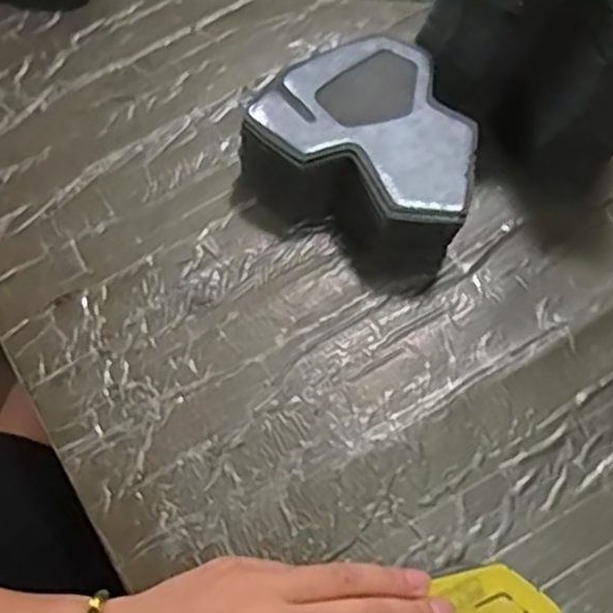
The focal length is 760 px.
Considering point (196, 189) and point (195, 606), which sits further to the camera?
point (196, 189)

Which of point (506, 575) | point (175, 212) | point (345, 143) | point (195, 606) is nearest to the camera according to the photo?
point (195, 606)

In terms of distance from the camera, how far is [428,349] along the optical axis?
0.44 metres

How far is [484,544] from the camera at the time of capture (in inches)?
16.08

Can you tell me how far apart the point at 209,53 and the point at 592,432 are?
324 mm

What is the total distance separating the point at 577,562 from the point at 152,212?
30.5 centimetres

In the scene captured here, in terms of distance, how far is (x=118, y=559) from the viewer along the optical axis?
0.39 metres

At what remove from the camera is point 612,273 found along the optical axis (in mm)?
458

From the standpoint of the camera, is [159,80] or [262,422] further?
[159,80]

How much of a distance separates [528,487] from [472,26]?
24.6 cm

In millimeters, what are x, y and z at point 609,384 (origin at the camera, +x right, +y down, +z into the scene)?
(168, 44, 438)

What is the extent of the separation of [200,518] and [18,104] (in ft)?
0.92

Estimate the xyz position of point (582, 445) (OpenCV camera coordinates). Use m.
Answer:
(0.149, 0.076, 0.427)

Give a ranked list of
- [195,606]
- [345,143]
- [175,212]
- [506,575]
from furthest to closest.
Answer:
[175,212]
[345,143]
[506,575]
[195,606]

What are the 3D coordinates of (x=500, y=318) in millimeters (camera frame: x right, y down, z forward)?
(111, 7, 448)

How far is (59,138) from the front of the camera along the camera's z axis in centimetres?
46.5

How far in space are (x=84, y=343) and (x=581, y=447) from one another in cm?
28.1

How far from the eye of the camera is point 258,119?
1.345ft

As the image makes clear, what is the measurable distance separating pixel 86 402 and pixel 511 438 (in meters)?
0.23

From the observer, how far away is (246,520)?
1.325ft

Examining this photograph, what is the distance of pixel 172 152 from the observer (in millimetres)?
468

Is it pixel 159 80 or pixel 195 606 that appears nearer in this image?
pixel 195 606

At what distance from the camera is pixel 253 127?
1.350ft
